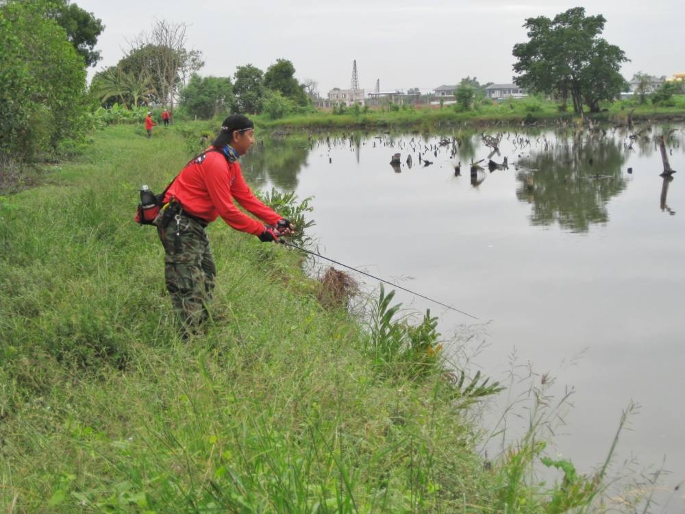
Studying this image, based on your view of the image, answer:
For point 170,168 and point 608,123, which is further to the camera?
point 608,123

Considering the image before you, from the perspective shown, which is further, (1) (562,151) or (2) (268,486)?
(1) (562,151)

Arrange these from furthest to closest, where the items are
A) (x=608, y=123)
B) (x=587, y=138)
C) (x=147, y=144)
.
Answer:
(x=608, y=123) > (x=587, y=138) > (x=147, y=144)

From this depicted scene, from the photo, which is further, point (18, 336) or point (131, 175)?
point (131, 175)

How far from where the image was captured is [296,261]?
10.1m

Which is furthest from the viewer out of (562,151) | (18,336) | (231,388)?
(562,151)

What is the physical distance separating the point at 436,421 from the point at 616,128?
150ft

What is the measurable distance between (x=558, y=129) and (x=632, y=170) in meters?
23.8

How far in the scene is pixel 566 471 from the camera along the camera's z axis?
457cm

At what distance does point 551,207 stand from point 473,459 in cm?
1540

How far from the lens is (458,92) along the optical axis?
56906mm

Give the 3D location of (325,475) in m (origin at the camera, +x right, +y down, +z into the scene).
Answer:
(-0.06, 0.84, 3.05)

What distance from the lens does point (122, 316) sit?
5387 mm

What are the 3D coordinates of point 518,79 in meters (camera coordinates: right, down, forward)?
(12.41, -12.56, 56.16)

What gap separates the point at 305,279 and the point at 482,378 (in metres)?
2.56

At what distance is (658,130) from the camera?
4328 cm

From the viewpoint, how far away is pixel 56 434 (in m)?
3.70

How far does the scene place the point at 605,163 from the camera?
90.9 feet

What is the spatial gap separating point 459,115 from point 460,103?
267cm

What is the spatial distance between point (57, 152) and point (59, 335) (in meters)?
13.5

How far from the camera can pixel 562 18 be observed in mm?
53312

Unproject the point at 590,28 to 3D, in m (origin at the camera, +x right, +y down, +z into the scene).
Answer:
(16.20, -14.91, 51.88)

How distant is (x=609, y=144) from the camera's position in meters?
35.7
